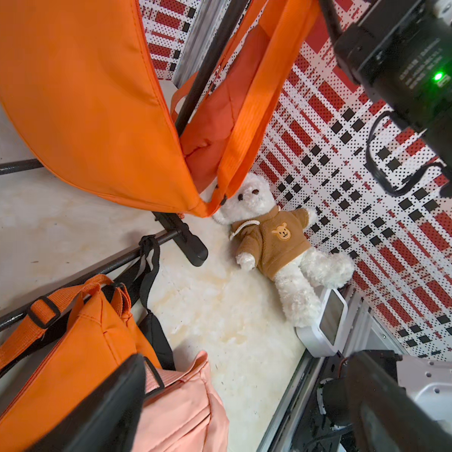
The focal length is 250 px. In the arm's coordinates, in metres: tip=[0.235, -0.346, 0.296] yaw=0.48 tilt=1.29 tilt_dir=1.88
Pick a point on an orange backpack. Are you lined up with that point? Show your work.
Orange backpack: pixel (84, 351)
Spot straight below the gripper: (107, 445)
Error right in the picture ≈ -0.054 m
Error up in the picture ≈ 0.063 m
Picture right, in the arm's axes = (cos(yaw), sin(yaw)) = (cos(0.48), sin(0.48)) = (0.887, 0.462)
Picture up, in the arm's axes = (-sin(yaw), cos(yaw)) = (-0.462, 0.887)
Move = error right × picture right + error up × picture up = -0.054 × (0.887, 0.462) + 0.063 × (-0.462, 0.887) = (-0.077, 0.031) m
Goal = tip + move = (0.235, -0.346) + (-0.077, 0.031) = (0.158, -0.315) m
Distance to move = √((-0.077)² + 0.031²) = 0.083 m
Lined up (within 0.02 m)? 0.083 ≥ 0.02, so no
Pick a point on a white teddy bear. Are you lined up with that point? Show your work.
White teddy bear: pixel (276, 242)
Spot straight below the gripper: (107, 445)
Error right in the picture ≈ 0.190 m
Error up in the picture ≈ 0.287 m
Picture right, in the arm's axes = (cos(yaw), sin(yaw)) = (cos(0.48), sin(0.48)) = (0.887, 0.462)
Picture up, in the arm's axes = (-sin(yaw), cos(yaw)) = (-0.462, 0.887)
Move = error right × picture right + error up × picture up = 0.190 × (0.887, 0.462) + 0.287 × (-0.462, 0.887) = (0.036, 0.342) m
Goal = tip + move = (0.235, -0.346) + (0.036, 0.342) = (0.271, -0.004) m
Distance to move = √(0.036² + 0.342²) = 0.344 m
Lined up (within 0.02 m)? 0.344 ≥ 0.02, so no
